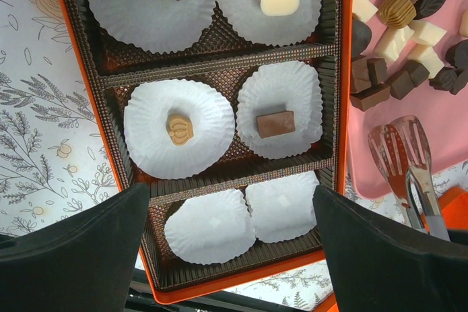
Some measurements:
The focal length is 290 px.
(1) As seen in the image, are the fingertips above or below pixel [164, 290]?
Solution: above
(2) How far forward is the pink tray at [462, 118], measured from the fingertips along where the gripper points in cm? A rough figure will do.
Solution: roughly 18 cm
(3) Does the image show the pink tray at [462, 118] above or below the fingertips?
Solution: above
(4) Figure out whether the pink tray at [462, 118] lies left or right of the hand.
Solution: right
